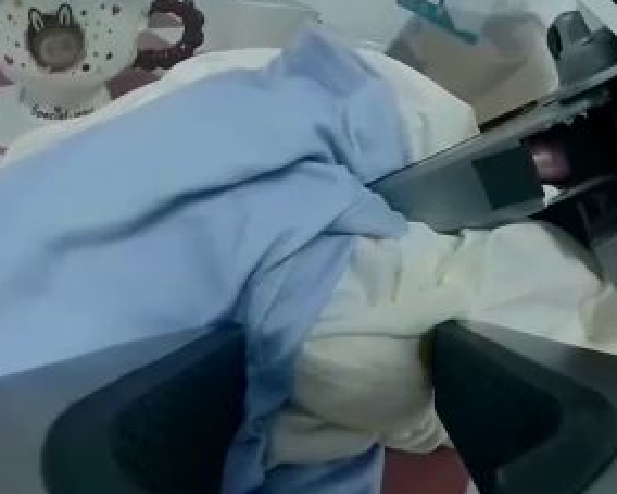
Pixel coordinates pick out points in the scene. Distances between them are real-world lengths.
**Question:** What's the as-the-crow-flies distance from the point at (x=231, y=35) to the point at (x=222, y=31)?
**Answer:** Approx. 1.7 cm.

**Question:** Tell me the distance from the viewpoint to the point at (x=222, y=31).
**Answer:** Approx. 30.1 cm.

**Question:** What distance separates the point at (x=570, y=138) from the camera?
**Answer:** Approx. 8.8 cm.

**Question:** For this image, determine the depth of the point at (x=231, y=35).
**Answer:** Approx. 29.6 cm.

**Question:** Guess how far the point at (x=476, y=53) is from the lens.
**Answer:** Approx. 26.9 cm.

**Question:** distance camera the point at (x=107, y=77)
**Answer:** Approx. 16.2 cm.

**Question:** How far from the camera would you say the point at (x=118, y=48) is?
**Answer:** Approx. 15.2 cm.

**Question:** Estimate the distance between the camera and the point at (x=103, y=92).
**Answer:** Approx. 17.2 cm.

